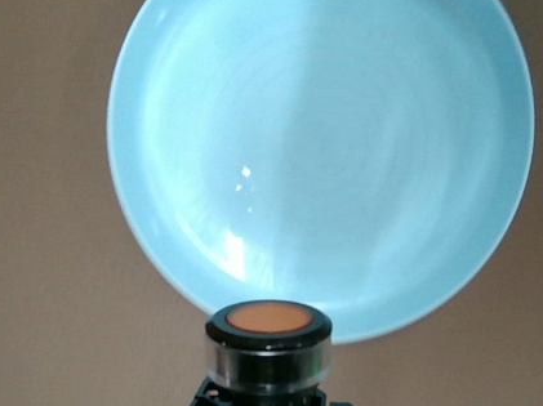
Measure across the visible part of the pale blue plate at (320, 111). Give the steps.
Real span ≈ 18.4 cm
Opposite edges: (108, 143), (532, 143)
Apparent span = 532 − 108 = 424 px
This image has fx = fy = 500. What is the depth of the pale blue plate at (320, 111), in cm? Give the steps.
Depth = focal length × real span / apparent span = 500 × 18.4 / 424 = 21.7 cm
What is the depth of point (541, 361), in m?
0.26
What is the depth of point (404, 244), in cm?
24.1
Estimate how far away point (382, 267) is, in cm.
24.4
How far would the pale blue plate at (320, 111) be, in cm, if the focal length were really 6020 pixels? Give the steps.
Depth = focal length × real span / apparent span = 6020 × 18.4 / 424 = 261.2 cm
